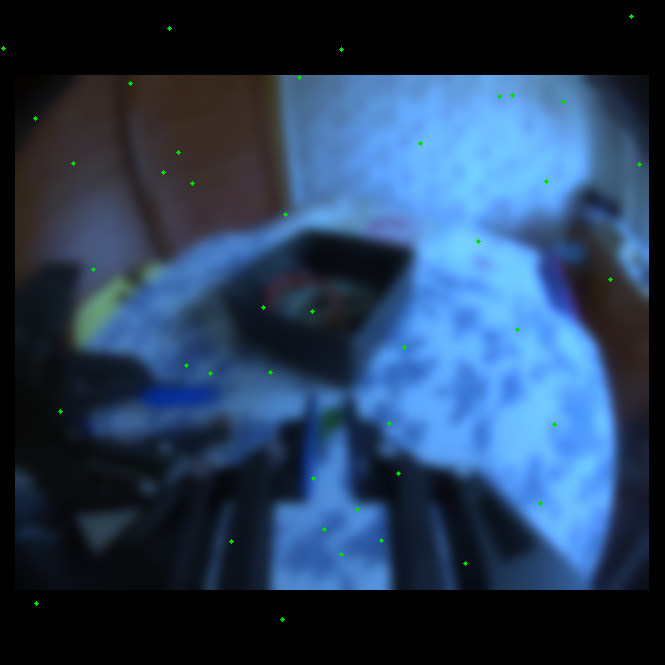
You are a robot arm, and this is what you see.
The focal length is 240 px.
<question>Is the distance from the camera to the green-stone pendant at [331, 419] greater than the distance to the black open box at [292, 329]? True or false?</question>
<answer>False</answer>
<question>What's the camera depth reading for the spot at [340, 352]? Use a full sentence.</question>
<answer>The spot at [340, 352] has a depth from the camera of 0.15 meters.</answer>
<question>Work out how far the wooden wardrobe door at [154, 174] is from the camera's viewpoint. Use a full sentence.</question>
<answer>The camera depth at the wooden wardrobe door at [154, 174] is 0.54 meters.</answer>
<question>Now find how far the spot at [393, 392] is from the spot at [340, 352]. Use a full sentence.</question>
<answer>The distance from the spot at [340, 352] to the spot at [393, 392] is 0.06 meters.</answer>
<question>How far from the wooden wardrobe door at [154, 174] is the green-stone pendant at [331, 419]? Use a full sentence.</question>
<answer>Taking depth into account, the green-stone pendant at [331, 419] and the wooden wardrobe door at [154, 174] are 0.99 meters apart.</answer>
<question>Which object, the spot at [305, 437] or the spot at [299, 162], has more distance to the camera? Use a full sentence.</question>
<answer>For the spot at [305, 437] versus the spot at [299, 162], the deeper object is the spot at [299, 162].</answer>
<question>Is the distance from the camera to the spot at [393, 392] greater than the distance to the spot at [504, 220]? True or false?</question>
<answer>False</answer>
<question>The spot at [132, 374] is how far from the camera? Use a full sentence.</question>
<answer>The estimated depth of the spot at [132, 374] from the camera is 0.13 meters.</answer>
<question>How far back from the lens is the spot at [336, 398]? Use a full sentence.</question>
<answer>Looking through the camera, the spot at [336, 398] is about 0.18 meters away.</answer>
